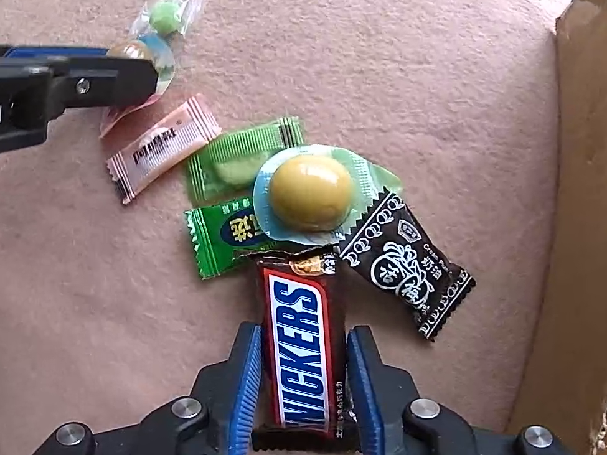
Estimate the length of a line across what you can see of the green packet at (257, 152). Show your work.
Real size ≈ 4.7 cm
Endpoints: (187, 179), (302, 136)
Size in the image = √((302 - 187)² + (179 - 136)²) = 123 px
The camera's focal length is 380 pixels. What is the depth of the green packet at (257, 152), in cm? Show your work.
Depth = focal length · real size / size in the image = 380 · 4.7 / 123 = 14.5 cm
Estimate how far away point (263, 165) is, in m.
0.13
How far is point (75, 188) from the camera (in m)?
0.15
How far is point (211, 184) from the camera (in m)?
0.14
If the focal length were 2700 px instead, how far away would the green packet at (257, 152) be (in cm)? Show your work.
Depth = focal length · real size / size in the image = 2700 · 4.7 / 123 = 103.2 cm
